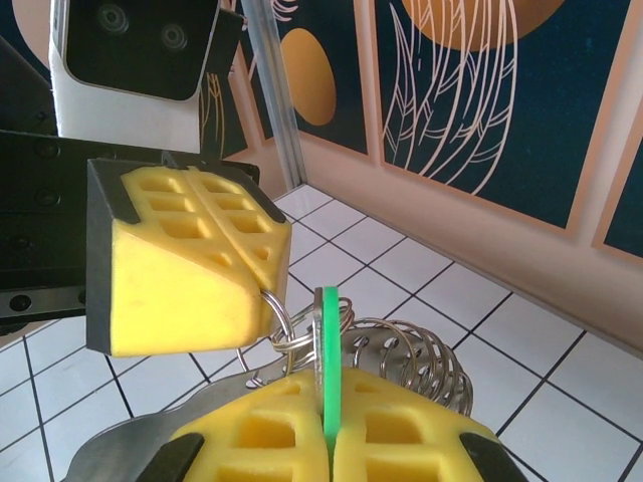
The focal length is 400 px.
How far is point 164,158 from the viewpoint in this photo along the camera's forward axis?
0.478ft

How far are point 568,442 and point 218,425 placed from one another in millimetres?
468

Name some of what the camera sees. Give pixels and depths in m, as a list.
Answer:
- key (327,331): 0.070 m

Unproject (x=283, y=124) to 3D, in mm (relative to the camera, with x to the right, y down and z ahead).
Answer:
(-80, -260, 850)

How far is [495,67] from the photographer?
1.493 ft

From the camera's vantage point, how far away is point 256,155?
2.838 ft

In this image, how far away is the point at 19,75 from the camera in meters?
0.174

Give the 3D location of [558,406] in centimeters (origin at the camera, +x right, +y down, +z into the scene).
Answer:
(26.2, 17.8, 43.4)

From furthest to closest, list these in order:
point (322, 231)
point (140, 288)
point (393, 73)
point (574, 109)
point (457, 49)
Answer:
1. point (322, 231)
2. point (393, 73)
3. point (457, 49)
4. point (574, 109)
5. point (140, 288)

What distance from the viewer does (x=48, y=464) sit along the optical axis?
47.7cm

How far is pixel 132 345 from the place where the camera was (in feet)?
0.307

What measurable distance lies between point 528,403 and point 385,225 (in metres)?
0.380

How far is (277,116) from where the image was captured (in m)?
0.839

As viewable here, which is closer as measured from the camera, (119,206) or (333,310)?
(333,310)

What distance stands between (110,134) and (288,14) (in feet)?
2.168

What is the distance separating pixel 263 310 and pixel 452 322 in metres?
0.500

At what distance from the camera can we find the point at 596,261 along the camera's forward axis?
0.474 m

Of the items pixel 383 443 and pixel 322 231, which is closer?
pixel 383 443
